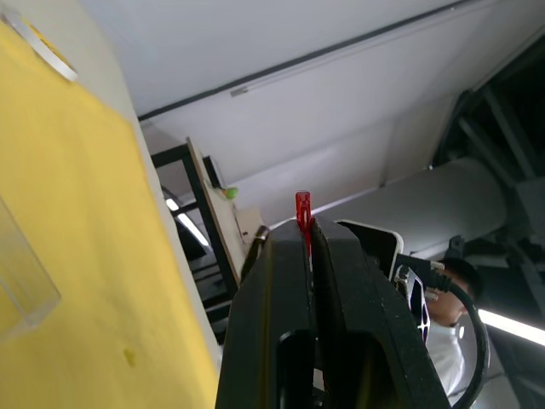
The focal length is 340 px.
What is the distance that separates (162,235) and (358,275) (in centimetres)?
55.7

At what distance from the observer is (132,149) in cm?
60.9

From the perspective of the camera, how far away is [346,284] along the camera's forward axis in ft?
0.213

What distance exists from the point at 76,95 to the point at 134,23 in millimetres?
584

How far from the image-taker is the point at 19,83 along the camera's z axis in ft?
1.059

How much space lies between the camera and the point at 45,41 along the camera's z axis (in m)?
0.418

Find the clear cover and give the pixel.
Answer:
[21,276]

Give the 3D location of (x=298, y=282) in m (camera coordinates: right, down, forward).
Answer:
(0.005, 0.016, 0.066)

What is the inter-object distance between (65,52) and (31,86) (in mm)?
191

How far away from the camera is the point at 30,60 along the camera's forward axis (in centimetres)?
36.2

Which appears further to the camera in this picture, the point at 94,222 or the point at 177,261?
the point at 177,261

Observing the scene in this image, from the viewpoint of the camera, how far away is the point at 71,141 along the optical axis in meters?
0.381

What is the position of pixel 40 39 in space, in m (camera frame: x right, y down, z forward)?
(-0.277, -0.197, 0.403)

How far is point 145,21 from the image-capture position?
918 mm

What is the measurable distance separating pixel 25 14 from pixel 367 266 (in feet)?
1.769

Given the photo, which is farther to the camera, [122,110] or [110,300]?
[122,110]

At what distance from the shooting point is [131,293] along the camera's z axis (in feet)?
1.237

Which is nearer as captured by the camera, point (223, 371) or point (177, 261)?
point (223, 371)
